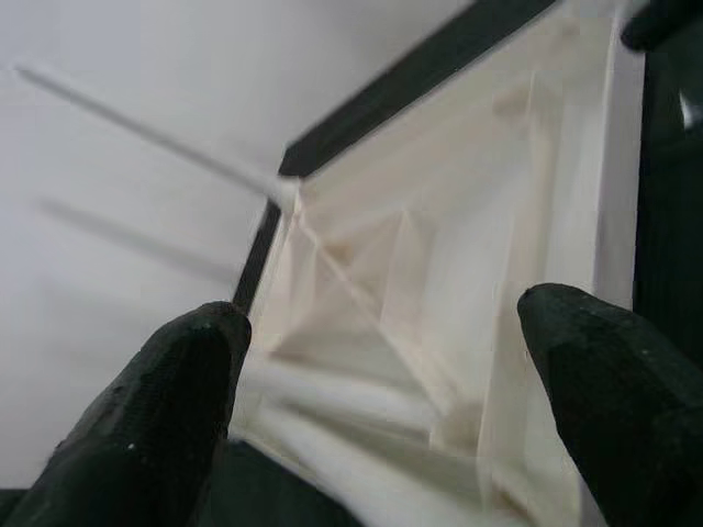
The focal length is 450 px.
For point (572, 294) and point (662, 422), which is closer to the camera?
point (662, 422)

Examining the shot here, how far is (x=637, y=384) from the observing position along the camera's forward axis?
6.4 centimetres

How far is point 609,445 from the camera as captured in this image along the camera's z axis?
0.229 ft

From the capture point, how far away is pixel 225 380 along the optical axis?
86 millimetres

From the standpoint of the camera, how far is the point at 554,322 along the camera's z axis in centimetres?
8.6

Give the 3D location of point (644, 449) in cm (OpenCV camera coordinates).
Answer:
(4.0, 2.6, 6.3)

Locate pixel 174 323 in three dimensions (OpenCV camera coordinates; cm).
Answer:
(-3.4, 1.1, 8.3)

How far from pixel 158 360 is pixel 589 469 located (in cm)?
7.4

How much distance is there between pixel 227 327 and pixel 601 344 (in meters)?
0.068

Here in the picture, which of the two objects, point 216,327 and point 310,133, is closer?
point 216,327

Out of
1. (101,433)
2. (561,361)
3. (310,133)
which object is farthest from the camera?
(310,133)

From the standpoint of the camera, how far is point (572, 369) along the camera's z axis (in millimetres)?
78

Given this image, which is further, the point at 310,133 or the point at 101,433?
the point at 310,133

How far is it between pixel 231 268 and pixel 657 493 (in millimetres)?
815

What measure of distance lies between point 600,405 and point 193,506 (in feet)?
0.213

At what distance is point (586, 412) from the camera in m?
0.075

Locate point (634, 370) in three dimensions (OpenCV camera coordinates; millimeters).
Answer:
(41, 16, 66)

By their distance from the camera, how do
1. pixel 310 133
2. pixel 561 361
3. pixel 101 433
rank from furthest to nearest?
pixel 310 133 > pixel 561 361 > pixel 101 433

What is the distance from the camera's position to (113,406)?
6.3 cm

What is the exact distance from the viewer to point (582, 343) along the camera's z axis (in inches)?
2.98

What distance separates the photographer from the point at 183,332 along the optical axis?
0.078 metres

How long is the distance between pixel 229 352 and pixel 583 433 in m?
0.066
